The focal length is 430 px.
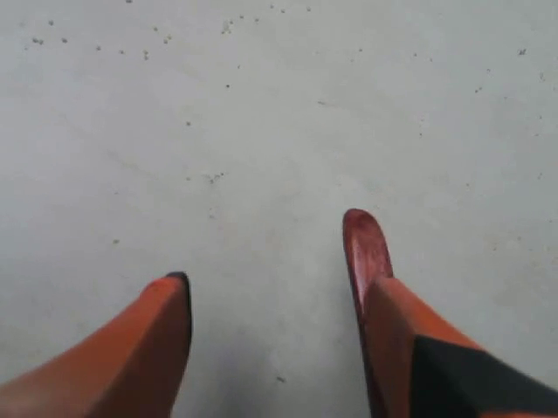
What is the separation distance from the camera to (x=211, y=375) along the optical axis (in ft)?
0.547

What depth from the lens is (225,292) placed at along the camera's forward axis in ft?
0.566

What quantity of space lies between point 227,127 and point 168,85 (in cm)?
3.0

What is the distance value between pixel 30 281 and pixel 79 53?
0.087 metres

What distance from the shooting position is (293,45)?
19.9 cm

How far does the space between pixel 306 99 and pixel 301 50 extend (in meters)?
0.025

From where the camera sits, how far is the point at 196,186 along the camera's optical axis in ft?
0.573

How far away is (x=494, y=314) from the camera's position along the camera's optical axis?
21.5 cm

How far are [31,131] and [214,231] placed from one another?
7.7cm

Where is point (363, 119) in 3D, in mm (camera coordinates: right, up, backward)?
(41, 43, -206)

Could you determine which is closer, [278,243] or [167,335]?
[167,335]

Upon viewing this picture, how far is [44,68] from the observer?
162 millimetres

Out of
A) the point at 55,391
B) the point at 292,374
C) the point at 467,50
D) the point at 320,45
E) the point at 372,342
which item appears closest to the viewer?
the point at 55,391

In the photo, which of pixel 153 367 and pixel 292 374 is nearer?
pixel 153 367

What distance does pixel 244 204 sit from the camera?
7.09 inches

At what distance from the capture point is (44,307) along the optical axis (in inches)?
5.97

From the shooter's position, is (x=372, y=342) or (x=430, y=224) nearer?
(x=372, y=342)

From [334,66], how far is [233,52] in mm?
50

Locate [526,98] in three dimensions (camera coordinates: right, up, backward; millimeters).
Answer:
(141, 63, -245)

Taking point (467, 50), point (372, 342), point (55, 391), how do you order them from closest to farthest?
1. point (55, 391)
2. point (372, 342)
3. point (467, 50)

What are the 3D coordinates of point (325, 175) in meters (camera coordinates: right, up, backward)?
(0.021, 0.015, -0.195)

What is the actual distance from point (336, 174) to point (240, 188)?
0.152 feet

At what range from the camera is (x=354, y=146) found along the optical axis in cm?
20.2
